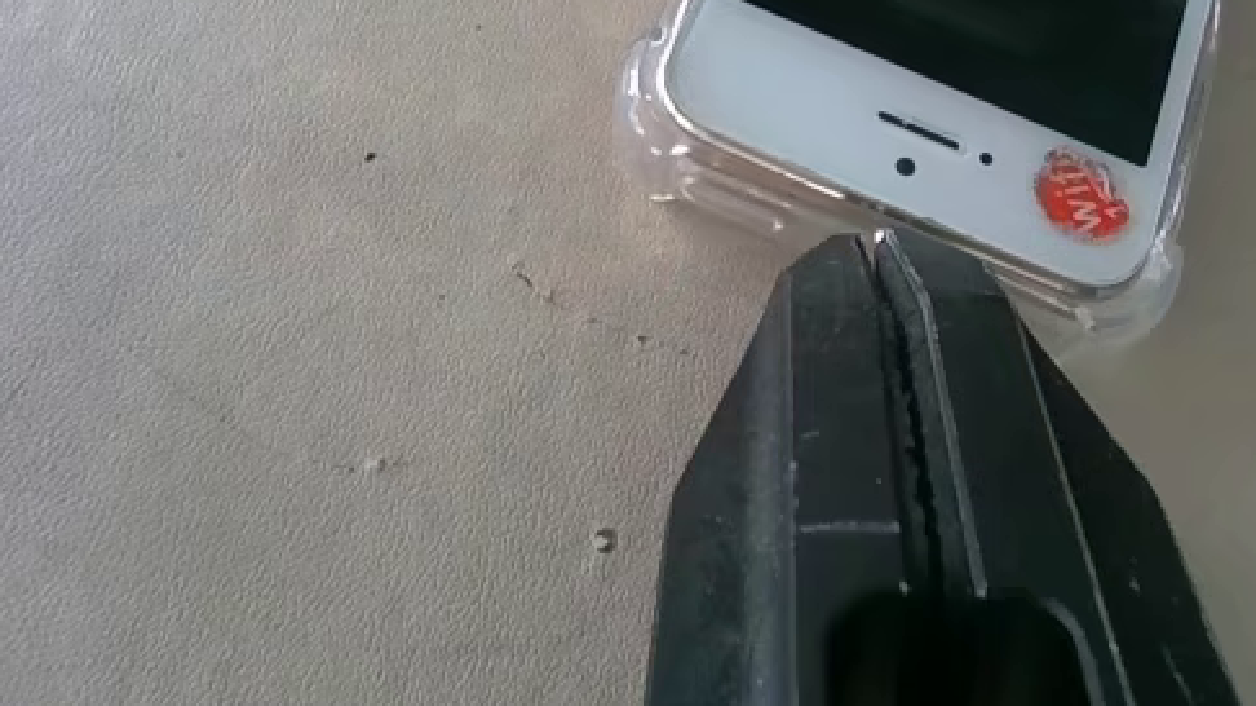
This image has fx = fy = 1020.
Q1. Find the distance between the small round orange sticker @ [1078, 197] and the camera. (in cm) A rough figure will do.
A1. 11

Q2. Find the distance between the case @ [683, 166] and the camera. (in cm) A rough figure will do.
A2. 11

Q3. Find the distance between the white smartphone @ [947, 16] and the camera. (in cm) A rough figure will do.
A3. 12

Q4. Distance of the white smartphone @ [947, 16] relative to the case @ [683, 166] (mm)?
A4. 35

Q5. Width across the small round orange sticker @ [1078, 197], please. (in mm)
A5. 11

